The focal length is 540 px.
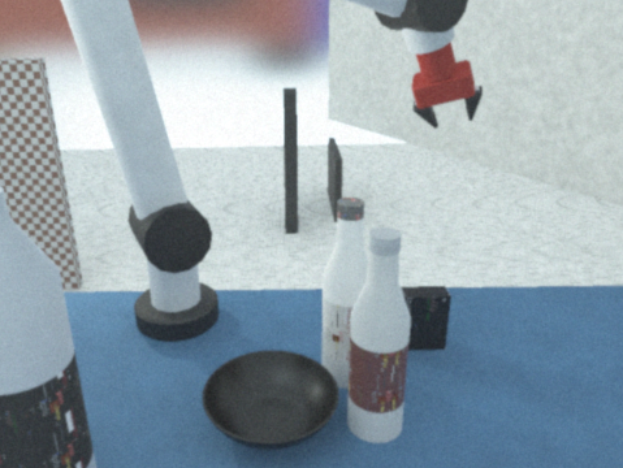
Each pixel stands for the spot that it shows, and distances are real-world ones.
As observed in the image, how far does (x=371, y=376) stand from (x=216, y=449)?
183 millimetres

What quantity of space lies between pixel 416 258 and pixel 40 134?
194.1 cm

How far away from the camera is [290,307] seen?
0.841 m

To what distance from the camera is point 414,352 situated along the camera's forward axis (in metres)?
0.741

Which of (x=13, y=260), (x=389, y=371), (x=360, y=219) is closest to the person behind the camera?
(x=13, y=260)

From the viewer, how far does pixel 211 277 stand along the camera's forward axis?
8.925ft

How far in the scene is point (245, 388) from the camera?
652 millimetres

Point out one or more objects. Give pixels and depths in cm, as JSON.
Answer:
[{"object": "bottle", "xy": [344, 287], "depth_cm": 61.8}, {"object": "bowl", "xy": [271, 399], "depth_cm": 64.6}]

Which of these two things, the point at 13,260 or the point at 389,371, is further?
the point at 389,371

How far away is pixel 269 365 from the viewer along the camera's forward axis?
0.670 metres

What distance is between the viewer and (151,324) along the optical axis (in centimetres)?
74.2

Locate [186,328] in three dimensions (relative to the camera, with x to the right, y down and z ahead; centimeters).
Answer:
(-17.3, 13.0, 74.6)

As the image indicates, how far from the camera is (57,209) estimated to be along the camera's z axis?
2.423 meters

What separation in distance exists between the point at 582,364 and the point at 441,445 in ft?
0.824

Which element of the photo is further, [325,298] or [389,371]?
[325,298]

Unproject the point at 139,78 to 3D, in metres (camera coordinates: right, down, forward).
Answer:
(-0.203, -0.184, 0.625)

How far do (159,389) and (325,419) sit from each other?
0.216m

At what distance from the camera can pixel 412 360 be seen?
0.726 meters
